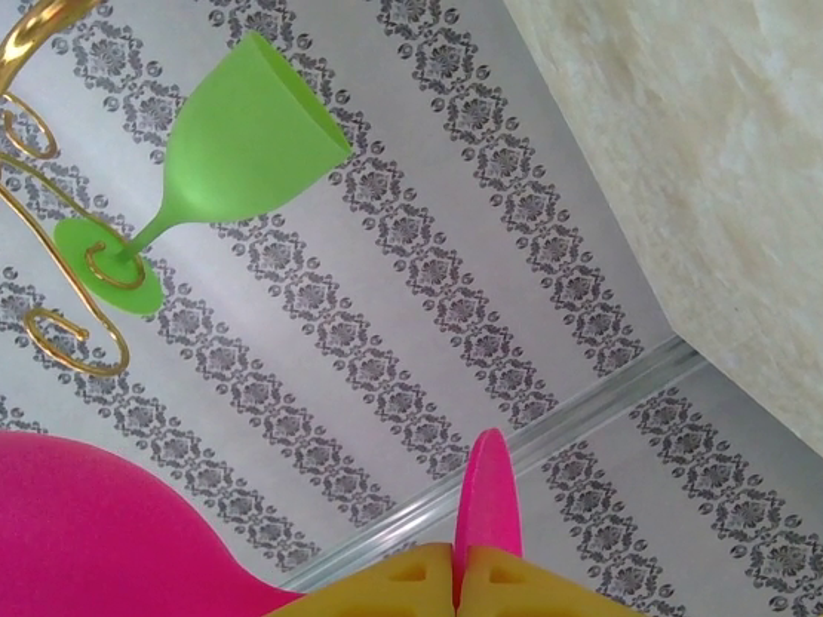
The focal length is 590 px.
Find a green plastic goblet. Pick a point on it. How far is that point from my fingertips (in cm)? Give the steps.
Where the fingertips would meet: at (457, 573), depth ≈ 9.4 cm
Green plastic goblet: at (252, 137), depth ≈ 30.8 cm
Forward = object depth - fingertip depth = 30.8 - 9.4 = 21.4 cm
Right of the fingertips ≈ -10.7 cm
Down from the fingertips ≈ -15.3 cm
Total distance = √(forward² + right² + down²) = √(21.4² + (-10.7)² + (-15.3)²) = 28.4 cm
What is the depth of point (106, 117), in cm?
57.1
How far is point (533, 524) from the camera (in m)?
0.714
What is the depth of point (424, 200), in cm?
64.9
